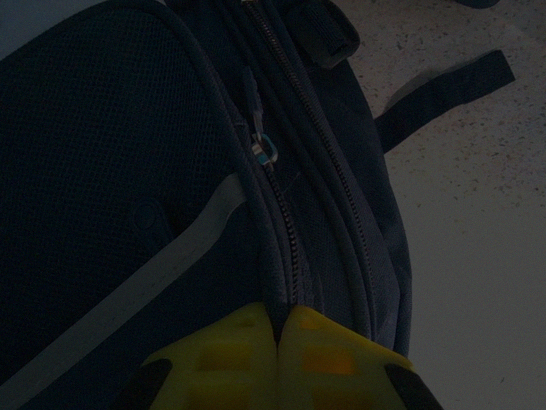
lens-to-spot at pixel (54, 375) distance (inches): 3.9
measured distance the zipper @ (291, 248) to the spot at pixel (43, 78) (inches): 4.3
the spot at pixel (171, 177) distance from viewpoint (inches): 4.4
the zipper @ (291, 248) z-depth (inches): 3.7
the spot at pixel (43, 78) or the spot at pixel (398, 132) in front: spot at pixel (43, 78)
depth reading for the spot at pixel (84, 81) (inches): 4.7
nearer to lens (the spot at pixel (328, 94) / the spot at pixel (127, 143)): spot at pixel (127, 143)
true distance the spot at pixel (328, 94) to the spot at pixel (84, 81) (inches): 4.2
